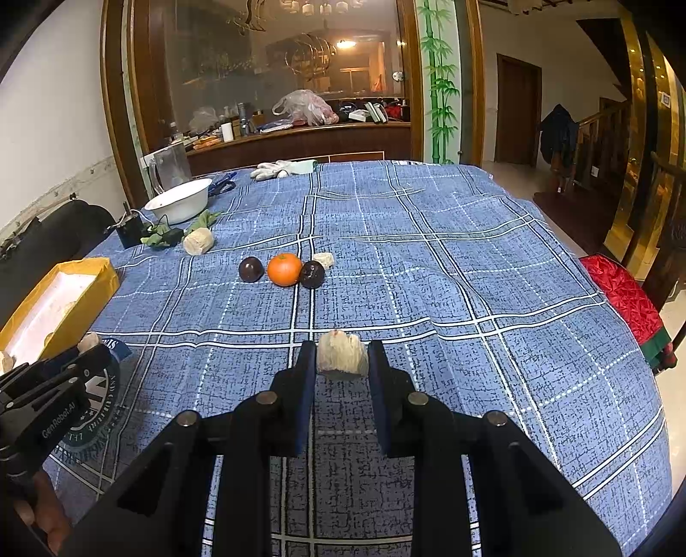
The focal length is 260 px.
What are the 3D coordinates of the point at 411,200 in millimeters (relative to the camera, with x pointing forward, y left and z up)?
(404, -117, 133)

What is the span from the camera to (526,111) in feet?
9.233

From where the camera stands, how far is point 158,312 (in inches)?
9.53

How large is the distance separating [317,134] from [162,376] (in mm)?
898

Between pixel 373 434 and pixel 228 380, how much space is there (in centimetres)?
11.2

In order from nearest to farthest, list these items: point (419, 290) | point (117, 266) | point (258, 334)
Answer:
1. point (258, 334)
2. point (419, 290)
3. point (117, 266)

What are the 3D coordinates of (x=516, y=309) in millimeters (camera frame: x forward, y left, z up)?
(203, -162, -25)

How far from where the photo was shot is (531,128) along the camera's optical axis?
2.972 metres

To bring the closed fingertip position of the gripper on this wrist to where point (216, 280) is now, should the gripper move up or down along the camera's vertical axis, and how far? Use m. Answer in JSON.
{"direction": "up", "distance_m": 0.039}

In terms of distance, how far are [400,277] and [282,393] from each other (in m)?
0.200

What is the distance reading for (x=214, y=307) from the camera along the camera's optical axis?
24.1 cm

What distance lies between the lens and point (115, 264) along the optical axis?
13.40 inches

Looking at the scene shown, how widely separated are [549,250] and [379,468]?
1.003 ft

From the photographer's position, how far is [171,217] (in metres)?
0.408

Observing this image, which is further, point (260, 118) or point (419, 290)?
point (260, 118)

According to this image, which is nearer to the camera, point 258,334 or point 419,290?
point 258,334

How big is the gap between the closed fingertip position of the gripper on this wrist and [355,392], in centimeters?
5.1

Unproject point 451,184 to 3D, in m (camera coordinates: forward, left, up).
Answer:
(0.448, -0.214, 0.189)

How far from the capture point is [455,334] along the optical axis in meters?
0.192

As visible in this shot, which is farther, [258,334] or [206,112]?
[206,112]

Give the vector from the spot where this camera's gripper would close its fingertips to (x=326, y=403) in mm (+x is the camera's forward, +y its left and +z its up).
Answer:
(29, 10, -42)

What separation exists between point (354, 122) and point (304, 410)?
963 mm

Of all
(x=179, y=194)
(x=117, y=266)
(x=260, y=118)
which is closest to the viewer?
(x=117, y=266)

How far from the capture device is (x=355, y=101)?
867 millimetres

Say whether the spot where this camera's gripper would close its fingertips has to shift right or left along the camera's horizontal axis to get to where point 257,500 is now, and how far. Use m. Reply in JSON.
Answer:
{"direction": "left", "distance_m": 0.018}

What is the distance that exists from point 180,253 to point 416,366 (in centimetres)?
34.4

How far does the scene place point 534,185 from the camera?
265.1 cm
